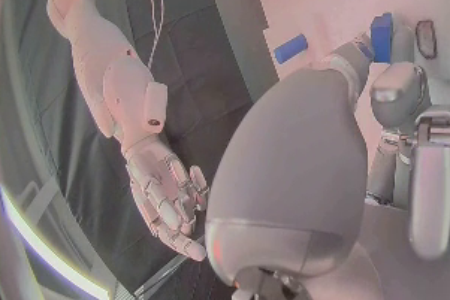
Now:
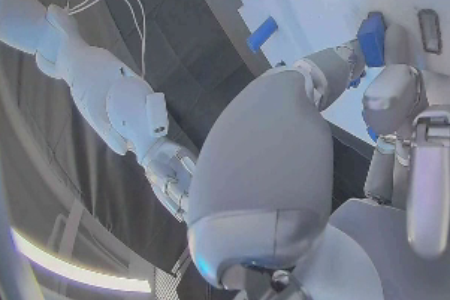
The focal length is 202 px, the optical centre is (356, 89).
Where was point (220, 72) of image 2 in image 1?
[222, 106]
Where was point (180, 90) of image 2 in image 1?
[178, 111]
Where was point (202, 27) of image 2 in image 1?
[213, 56]
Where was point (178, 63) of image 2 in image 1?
[183, 84]
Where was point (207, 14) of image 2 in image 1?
[219, 45]
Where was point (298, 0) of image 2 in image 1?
[336, 19]
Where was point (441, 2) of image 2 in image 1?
out of view
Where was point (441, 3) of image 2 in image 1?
out of view
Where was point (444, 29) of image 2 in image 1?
out of view
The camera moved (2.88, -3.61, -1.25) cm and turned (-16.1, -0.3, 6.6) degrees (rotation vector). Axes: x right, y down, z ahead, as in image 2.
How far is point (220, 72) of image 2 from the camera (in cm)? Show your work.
Same point in image 1: (222, 106)
Lens distortion: too large to triangulate
Depth by eye ≈ 97.4 cm
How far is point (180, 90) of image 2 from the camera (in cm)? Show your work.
Same point in image 1: (178, 111)
Lens distortion: too large to triangulate
Depth by eye ≈ 80.1 cm
